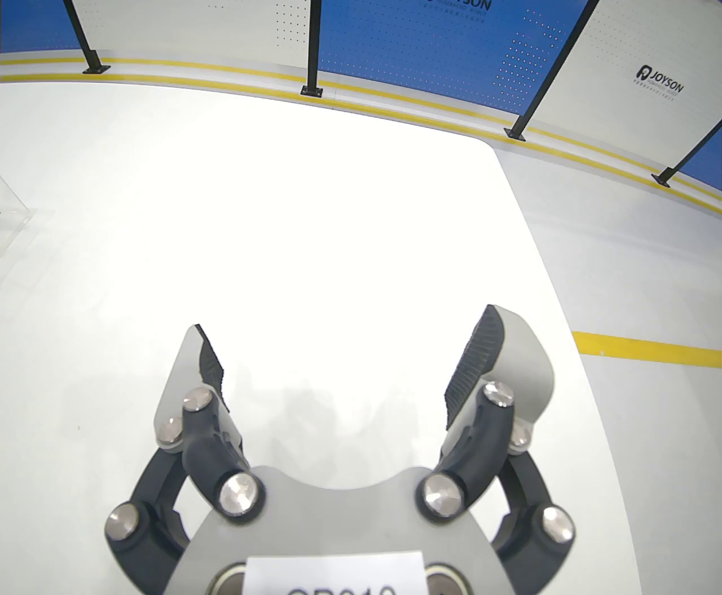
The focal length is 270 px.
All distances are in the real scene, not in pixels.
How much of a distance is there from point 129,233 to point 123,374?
5.33 inches

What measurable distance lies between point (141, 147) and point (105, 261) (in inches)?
6.73

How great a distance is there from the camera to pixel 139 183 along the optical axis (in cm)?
27.5

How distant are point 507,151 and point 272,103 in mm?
1991

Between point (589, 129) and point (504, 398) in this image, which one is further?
point (589, 129)

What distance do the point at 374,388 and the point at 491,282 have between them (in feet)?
0.520

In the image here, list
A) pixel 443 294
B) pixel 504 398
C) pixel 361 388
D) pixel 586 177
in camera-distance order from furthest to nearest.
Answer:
1. pixel 586 177
2. pixel 443 294
3. pixel 361 388
4. pixel 504 398

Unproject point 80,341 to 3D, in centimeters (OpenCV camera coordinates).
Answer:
(-20.0, 4.6, 18.1)

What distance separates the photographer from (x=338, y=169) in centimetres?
33.6

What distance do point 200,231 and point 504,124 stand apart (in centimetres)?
247.0

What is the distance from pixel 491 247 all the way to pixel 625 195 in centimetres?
244.4

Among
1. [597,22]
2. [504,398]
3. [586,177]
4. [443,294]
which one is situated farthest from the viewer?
[586,177]

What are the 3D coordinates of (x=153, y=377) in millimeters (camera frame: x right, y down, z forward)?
(-139, 68, 176)

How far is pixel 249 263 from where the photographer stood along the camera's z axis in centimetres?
24.0

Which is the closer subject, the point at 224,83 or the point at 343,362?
the point at 343,362

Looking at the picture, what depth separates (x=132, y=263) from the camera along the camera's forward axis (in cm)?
22.3

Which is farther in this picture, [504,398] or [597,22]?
[597,22]

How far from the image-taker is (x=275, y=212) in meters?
0.280

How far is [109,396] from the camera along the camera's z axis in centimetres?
16.5

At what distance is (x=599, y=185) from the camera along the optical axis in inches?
72.99

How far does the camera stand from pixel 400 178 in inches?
13.61

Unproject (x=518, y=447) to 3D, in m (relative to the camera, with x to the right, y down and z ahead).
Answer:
(0.044, 0.047, 0.071)

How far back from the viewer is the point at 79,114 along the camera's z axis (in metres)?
0.333
